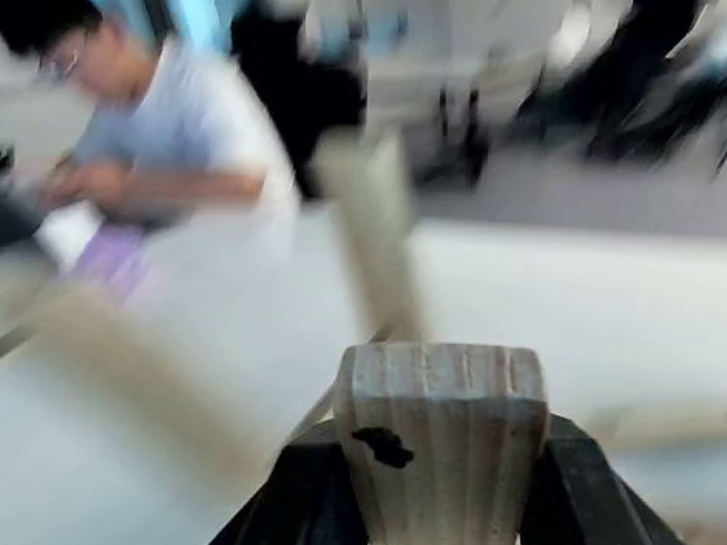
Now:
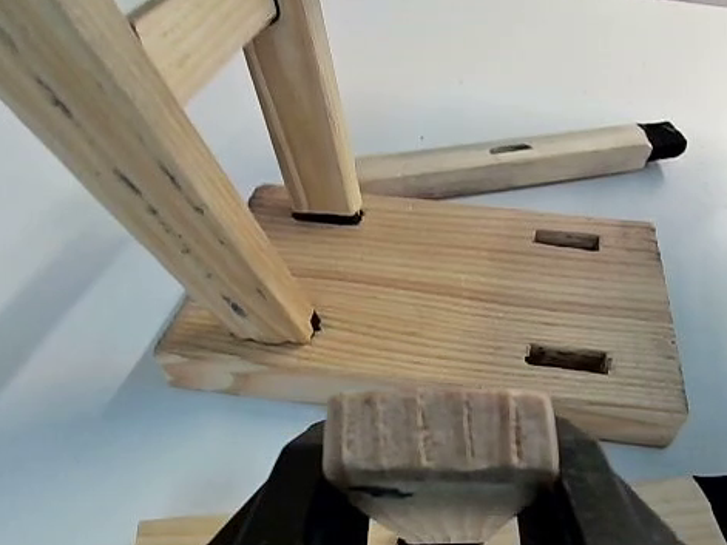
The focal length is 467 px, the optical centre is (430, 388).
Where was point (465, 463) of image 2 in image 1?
moved
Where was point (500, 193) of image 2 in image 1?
hidden
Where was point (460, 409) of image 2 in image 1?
moved
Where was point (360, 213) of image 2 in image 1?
hidden
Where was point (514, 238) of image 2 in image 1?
hidden
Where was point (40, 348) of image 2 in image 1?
out of view
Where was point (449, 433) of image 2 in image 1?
moved
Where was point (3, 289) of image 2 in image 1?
out of view
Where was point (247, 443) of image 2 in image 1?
out of view
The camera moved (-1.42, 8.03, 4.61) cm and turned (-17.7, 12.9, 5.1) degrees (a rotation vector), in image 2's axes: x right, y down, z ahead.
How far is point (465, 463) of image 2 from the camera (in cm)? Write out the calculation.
In image 1: it moved, so can't triangulate
Depth by eye ≈ 6.5 cm
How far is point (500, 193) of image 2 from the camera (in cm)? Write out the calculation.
In image 1: hidden, so can't triangulate
Depth by eye ≈ 31.4 cm
